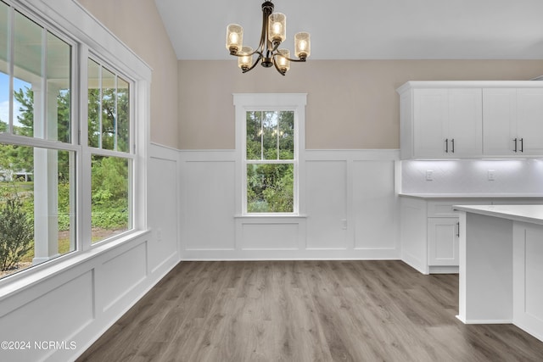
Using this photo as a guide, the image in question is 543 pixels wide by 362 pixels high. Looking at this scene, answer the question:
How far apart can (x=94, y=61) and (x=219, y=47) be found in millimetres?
2053

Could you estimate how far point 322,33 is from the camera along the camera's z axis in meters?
3.94

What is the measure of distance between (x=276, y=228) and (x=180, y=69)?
2699 mm

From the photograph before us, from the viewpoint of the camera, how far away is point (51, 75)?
192 centimetres

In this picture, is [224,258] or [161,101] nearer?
[161,101]

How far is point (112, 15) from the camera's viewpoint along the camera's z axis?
8.18 ft

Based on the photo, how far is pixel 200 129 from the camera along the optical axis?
4.33 m

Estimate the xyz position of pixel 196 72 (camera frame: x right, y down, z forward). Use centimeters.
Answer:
(-109, -157, 431)

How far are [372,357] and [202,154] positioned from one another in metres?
3.27

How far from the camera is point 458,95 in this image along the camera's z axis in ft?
12.9

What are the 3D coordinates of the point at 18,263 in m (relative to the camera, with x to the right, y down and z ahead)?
(-1.40, 0.46, 1.65)

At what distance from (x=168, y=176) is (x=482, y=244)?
11.2 feet

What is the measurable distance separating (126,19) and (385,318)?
11.6 ft

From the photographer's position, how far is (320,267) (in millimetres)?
3963

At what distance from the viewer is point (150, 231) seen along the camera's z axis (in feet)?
10.3

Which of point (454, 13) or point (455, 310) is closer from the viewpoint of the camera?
point (455, 310)

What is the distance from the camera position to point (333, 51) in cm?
418

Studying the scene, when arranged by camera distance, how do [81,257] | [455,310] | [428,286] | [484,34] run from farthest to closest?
[484,34] > [428,286] > [455,310] > [81,257]

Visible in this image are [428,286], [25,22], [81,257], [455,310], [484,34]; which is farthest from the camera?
[484,34]

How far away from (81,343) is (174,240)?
2.05m

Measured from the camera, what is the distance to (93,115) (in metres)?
2.36

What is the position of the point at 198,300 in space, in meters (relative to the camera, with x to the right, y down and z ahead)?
(-0.71, 1.17, 2.90)
